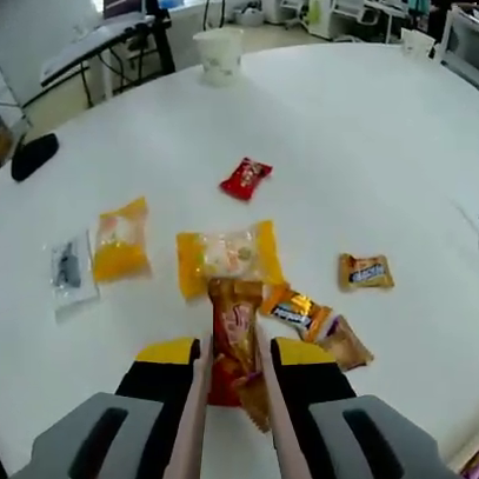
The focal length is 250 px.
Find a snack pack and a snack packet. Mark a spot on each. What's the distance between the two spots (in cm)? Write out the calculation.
Snack pack: at (358, 272), depth ≈ 16.1 cm
Snack packet: at (244, 254), depth ≈ 16.5 cm
Gap across the image ≈ 8.3 cm
Depth gap = 16.5 − 16.1 = 0.4 cm
Straight-line distance = √(gap across the image² + depth gap²) = √(8.3² + 0.4²) = 8.3 cm
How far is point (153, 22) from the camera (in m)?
0.37
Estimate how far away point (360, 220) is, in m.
0.19
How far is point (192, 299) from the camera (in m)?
0.17
